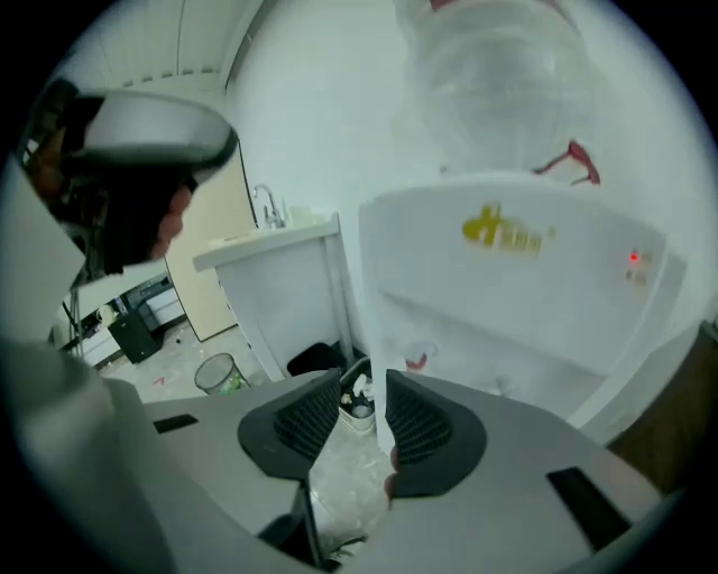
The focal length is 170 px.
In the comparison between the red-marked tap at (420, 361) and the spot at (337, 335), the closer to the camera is the red-marked tap at (420, 361).
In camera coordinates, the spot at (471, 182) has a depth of 92 millimetres.
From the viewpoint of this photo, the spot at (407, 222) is 141 millimetres away.
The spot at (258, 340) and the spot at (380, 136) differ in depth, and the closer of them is the spot at (380, 136).
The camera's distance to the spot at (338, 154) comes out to 493 millimetres.
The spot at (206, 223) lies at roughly 1130 millimetres from the camera.
